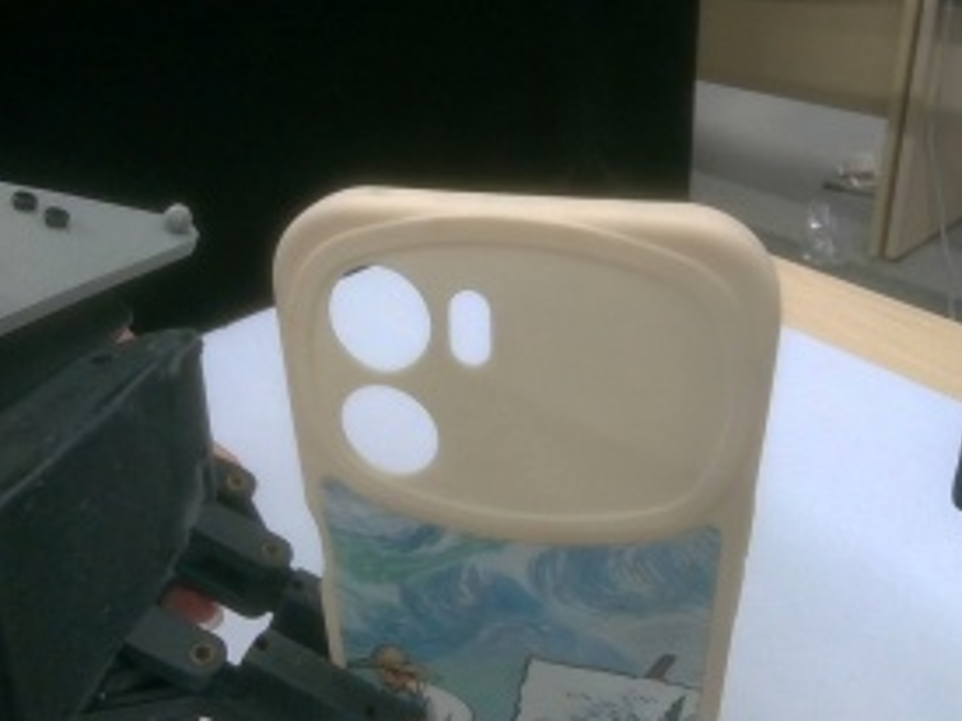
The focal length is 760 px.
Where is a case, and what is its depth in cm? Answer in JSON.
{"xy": [529, 442], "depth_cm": 12.3}
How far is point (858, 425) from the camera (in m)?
0.365
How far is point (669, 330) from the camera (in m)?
0.112
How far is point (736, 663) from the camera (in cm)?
26.7
